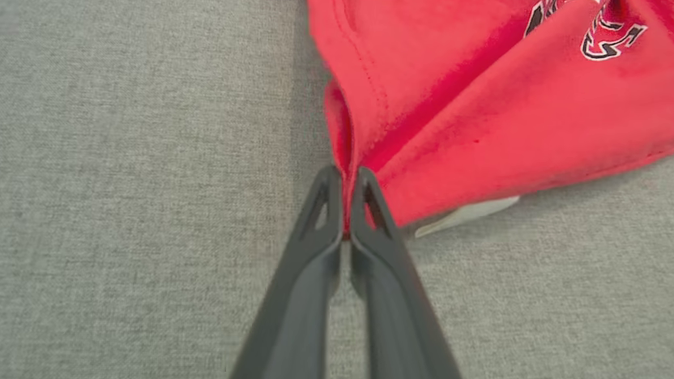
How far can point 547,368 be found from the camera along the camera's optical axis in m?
0.151

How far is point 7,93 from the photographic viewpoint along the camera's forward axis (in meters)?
0.157

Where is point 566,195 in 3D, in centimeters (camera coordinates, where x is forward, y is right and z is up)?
(19.1, 11.0, -0.3)

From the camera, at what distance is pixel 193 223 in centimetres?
14.7

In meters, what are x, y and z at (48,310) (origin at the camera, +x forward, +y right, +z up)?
(0.125, -0.092, -0.039)

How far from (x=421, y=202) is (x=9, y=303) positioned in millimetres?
142

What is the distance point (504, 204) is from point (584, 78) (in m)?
0.112

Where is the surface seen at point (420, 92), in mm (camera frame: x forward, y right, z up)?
(170, 37, 43)

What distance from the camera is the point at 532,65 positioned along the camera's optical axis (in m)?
0.199

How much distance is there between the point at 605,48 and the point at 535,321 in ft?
0.650

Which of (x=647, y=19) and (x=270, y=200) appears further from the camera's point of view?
(x=647, y=19)

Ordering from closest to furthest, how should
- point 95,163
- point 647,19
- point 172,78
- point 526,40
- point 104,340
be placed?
point 104,340
point 95,163
point 172,78
point 526,40
point 647,19

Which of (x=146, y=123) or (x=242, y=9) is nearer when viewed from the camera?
(x=146, y=123)

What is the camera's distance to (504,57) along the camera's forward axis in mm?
190

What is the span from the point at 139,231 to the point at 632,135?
0.231 meters

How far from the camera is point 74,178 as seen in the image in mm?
145

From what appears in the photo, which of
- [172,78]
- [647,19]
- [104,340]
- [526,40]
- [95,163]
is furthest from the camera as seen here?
[647,19]

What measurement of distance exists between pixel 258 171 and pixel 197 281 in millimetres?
49

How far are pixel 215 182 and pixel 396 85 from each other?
0.279 feet

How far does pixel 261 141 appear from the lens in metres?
0.170

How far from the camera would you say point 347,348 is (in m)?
0.139

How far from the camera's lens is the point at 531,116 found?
0.191m

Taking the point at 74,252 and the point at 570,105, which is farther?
the point at 570,105
